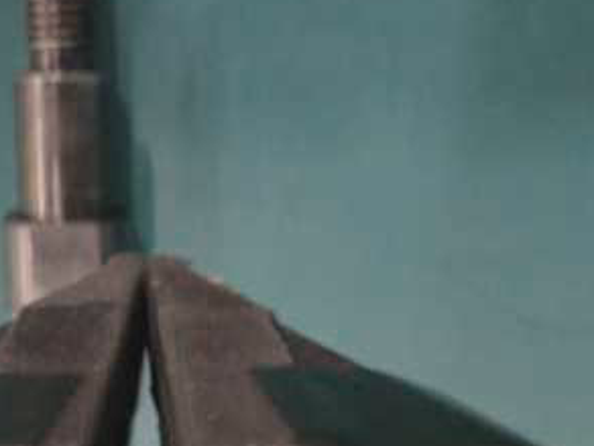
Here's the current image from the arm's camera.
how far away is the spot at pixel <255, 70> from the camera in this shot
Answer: Its depth is about 20.9 centimeters.
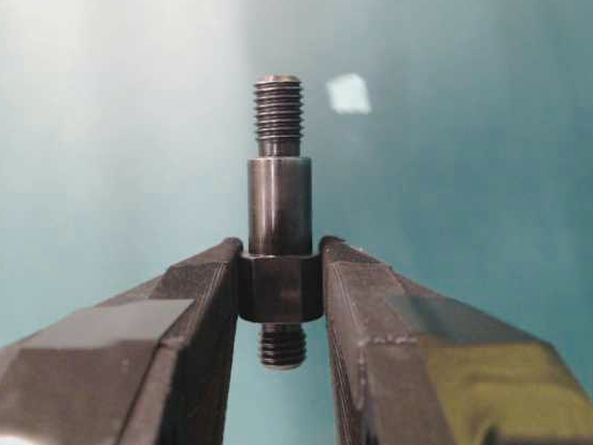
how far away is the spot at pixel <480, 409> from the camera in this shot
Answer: Its depth is about 6.9 centimeters.
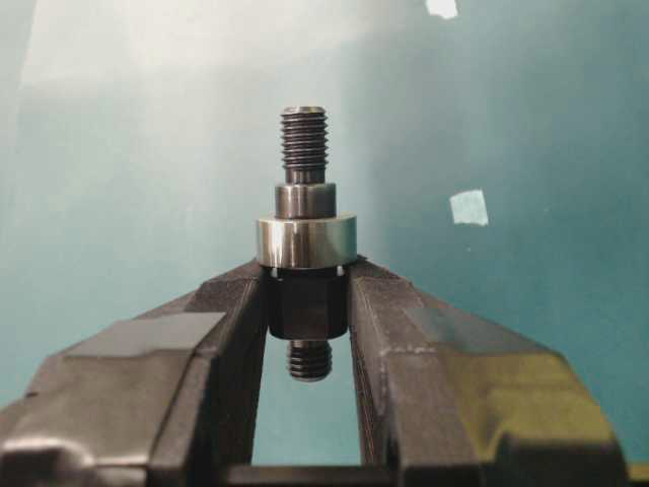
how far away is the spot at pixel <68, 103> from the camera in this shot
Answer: Its depth is about 27.4 centimeters.
